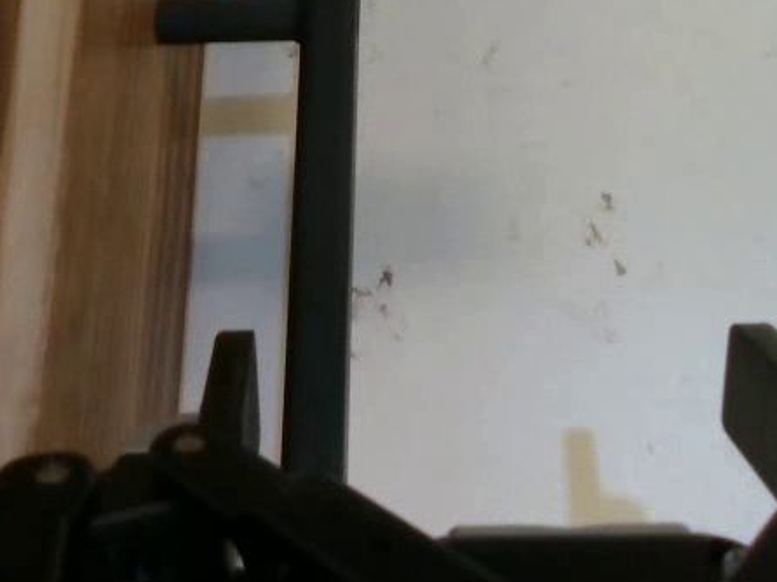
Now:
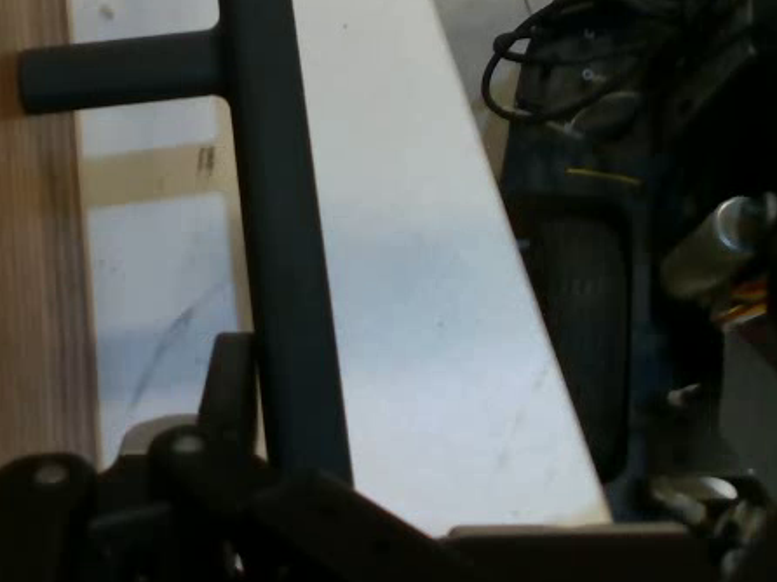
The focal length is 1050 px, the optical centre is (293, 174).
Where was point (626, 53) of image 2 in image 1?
out of view
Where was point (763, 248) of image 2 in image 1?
out of view
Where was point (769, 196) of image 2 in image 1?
out of view
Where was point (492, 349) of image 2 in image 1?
out of view
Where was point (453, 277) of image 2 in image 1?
out of view
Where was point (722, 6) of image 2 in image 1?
out of view
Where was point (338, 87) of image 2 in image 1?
out of view
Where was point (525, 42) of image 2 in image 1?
out of view
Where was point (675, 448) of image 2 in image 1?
out of view
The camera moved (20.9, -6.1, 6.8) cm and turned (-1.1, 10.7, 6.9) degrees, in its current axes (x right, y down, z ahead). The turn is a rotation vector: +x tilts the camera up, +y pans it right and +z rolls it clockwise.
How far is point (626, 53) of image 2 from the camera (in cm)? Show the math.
In image 1: out of view, so can't triangulate
Estimated depth ~ 76.5 cm
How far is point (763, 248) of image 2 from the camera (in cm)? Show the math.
In image 1: out of view, so can't triangulate
Estimated depth ~ 60.4 cm
